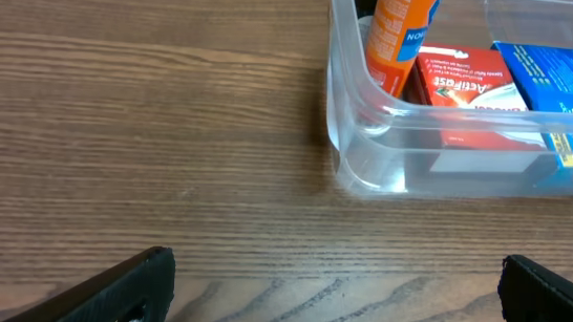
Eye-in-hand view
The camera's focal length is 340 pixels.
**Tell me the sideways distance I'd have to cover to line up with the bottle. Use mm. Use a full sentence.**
Relative to the jaws, the side-to-side position of the bottle is 34mm to the right.

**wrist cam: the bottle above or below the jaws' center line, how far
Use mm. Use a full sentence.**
According to the wrist camera, the bottle sits relative to the claw's center line at 60mm up.

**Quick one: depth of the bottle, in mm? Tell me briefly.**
The bottle sits 158mm from the camera.

